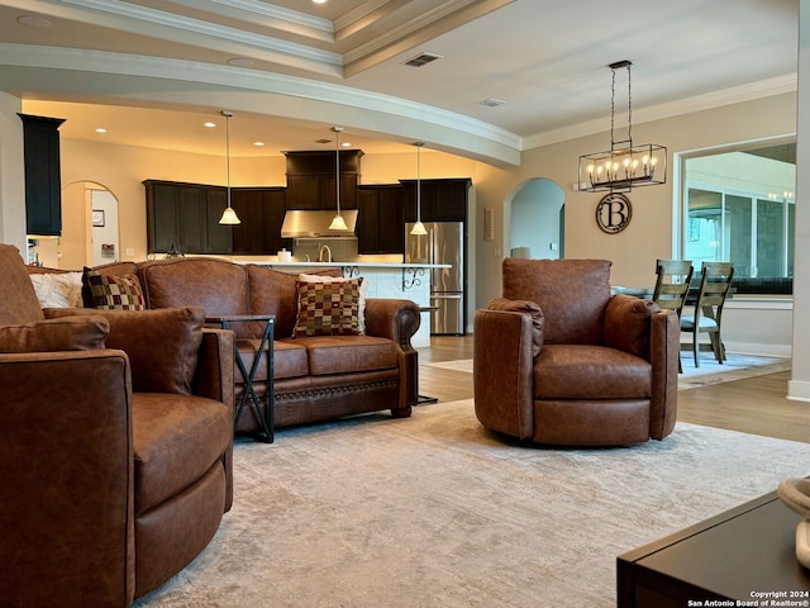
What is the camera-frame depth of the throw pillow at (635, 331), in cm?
312.1
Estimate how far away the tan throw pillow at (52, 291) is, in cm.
293.0
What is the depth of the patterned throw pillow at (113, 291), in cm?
292.4
